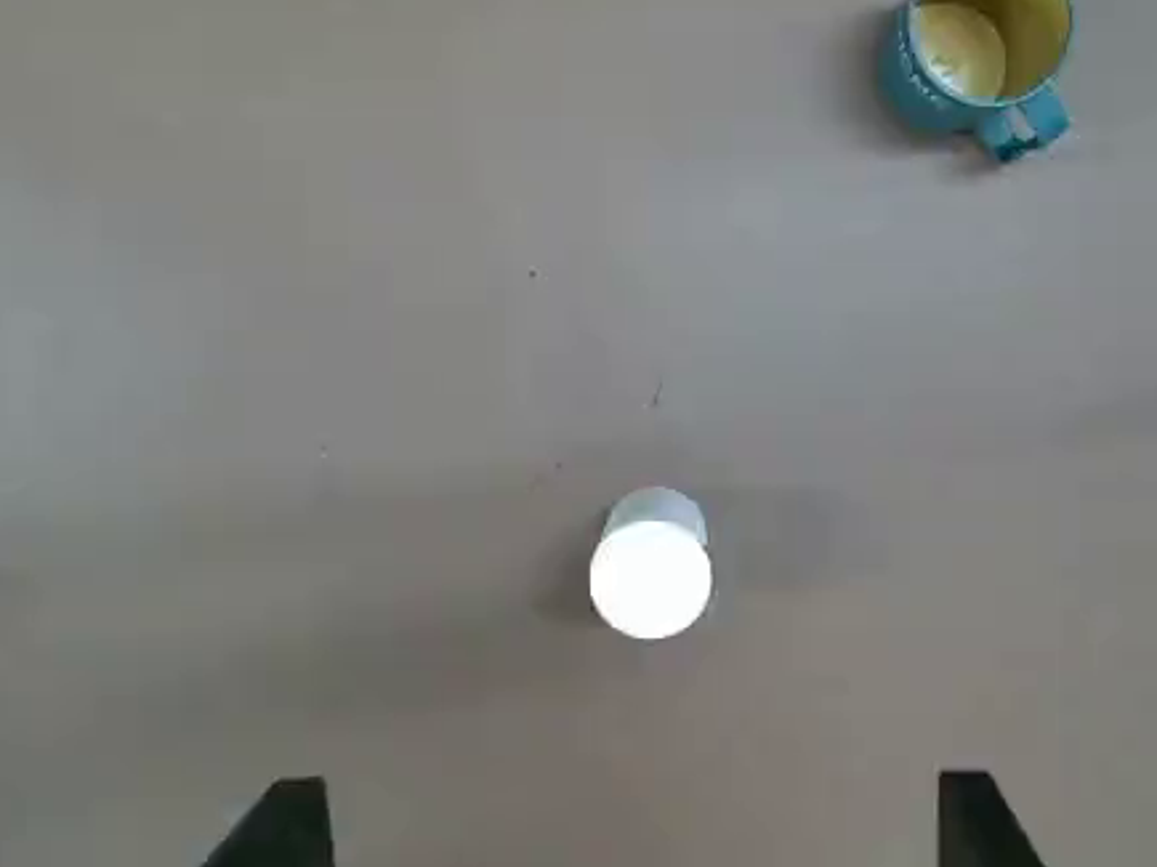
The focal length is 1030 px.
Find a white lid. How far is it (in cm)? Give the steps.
Pixel: (652, 581)
Edge pixels: (591, 581), (711, 581)
Size in the image = 711 - 591 = 120 px
True size ≈ 5.6 cm
Distance = focal length × true size / size in the image = 1030 × 5.6 / 120 = 48.1 cm
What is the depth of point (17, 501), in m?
0.597
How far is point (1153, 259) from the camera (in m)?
0.588
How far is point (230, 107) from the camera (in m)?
0.578
